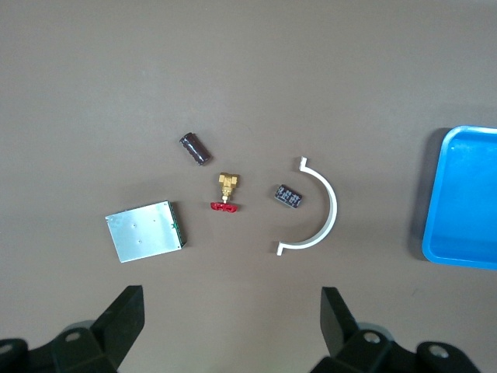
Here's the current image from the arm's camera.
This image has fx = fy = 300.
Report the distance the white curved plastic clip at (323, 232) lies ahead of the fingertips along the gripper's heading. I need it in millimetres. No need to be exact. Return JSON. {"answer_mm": 416}
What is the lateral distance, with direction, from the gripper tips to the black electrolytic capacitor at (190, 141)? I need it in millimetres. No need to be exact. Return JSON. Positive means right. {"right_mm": -105}
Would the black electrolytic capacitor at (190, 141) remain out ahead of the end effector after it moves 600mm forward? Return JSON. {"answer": false}
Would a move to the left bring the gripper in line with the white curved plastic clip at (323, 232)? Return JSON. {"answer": false}
